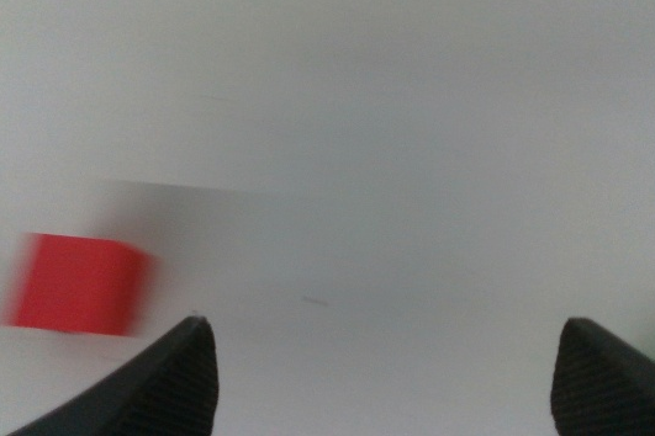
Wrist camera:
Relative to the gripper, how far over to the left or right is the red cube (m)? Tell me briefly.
From here, 0.147m left.

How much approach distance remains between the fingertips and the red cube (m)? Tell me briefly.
Approximately 0.152m.

